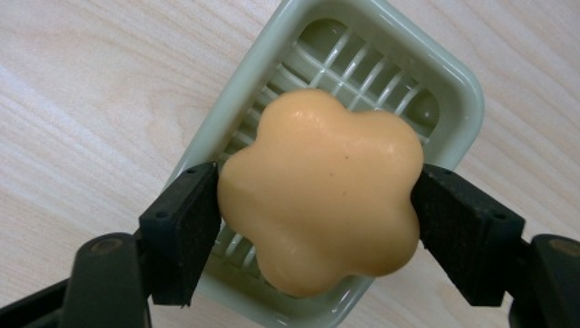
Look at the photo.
<question>Which is further into the scene, the flower-shaped soap located at (x=315, y=187) or the pale green slatted soap dish located at (x=345, y=48)? Tell me briefly.</question>
<answer>The pale green slatted soap dish is the farther one.</answer>
<question>open gripper how much for the flower-shaped soap located at (x=315, y=187)? Tell me briefly.</question>
<answer>I'd say 0.051 m.</answer>
<question>Find the distance between the pale green slatted soap dish located at (x=345, y=48) and the flower-shaped soap located at (x=315, y=187). Tell me briefly.</question>
<answer>About 0.070 m.</answer>
